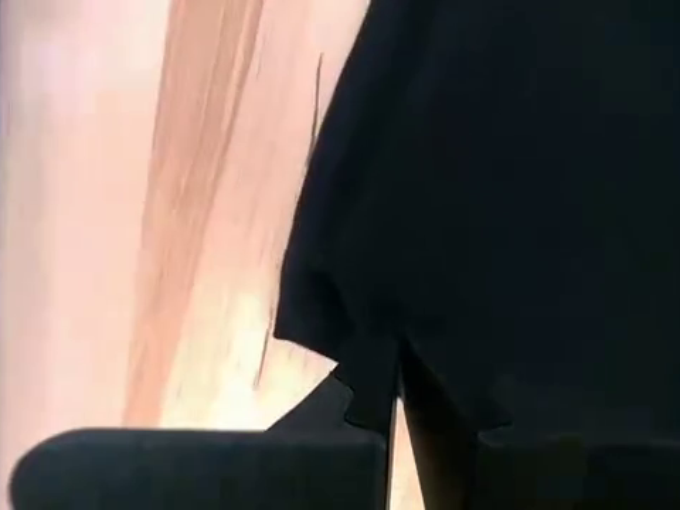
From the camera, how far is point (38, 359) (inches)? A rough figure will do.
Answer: 6 inches
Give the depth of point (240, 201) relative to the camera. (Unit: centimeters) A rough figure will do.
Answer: 13 centimeters
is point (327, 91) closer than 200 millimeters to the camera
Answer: yes
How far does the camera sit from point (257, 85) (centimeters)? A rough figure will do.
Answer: 13 centimeters
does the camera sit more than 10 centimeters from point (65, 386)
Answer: yes
